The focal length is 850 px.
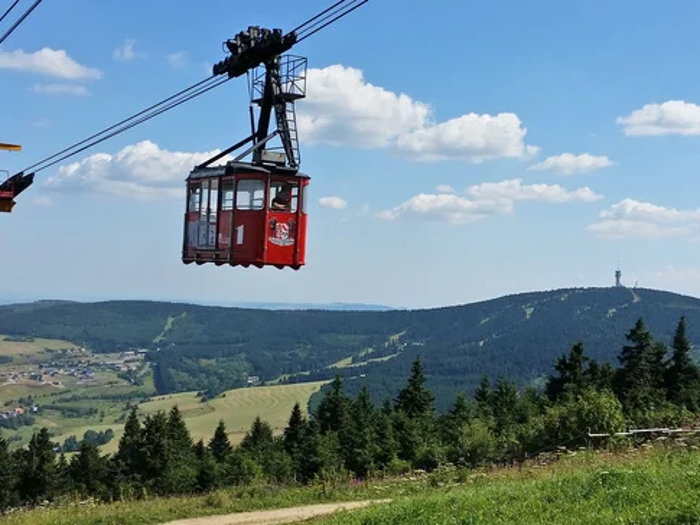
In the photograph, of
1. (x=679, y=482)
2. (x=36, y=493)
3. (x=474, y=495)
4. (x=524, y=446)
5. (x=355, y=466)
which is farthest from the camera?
(x=36, y=493)

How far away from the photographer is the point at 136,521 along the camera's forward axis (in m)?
24.1

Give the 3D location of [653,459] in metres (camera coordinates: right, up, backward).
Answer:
(6.89, -4.47, -19.06)

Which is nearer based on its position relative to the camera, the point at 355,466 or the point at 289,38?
the point at 289,38

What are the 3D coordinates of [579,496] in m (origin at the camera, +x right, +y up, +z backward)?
(4.13, -4.22, -15.13)

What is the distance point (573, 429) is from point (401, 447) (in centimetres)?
3961

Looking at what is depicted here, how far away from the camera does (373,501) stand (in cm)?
2344

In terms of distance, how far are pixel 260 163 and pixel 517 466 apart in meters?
13.6

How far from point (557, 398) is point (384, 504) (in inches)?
2143

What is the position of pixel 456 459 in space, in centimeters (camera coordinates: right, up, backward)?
(436, -803, -3447)

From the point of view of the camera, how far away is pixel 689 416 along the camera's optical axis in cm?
3291

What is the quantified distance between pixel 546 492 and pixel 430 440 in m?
51.5

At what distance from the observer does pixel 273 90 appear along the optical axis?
56.0ft

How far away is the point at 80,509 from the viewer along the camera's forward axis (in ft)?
90.9

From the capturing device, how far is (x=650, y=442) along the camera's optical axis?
2581 centimetres

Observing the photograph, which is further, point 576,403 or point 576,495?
point 576,403

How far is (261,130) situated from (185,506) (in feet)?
44.0

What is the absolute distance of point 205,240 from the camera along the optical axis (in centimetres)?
1980

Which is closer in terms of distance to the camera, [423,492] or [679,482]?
[679,482]

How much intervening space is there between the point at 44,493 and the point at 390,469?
53767 millimetres

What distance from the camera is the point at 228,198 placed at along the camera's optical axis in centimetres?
1908

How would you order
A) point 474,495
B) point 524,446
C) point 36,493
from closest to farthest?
1. point 474,495
2. point 524,446
3. point 36,493

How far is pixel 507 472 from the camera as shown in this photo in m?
24.7
